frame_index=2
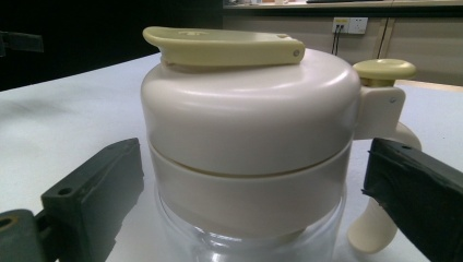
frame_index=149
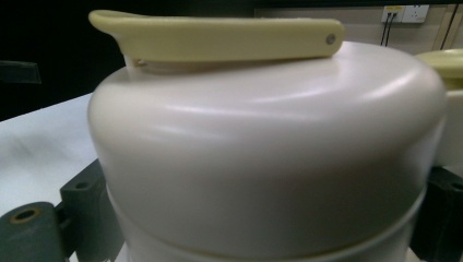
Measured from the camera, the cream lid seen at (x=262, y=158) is 44 millimetres away.
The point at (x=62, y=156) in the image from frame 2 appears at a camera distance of 248 millimetres.
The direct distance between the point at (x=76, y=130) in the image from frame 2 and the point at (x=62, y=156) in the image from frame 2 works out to 60 millimetres.
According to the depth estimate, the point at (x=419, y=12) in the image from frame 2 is 1113 millimetres from the camera.
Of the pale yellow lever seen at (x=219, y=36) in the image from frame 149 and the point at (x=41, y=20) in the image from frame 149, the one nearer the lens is the pale yellow lever seen at (x=219, y=36) in the image from frame 149.
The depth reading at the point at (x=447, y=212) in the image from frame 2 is 61 millimetres.
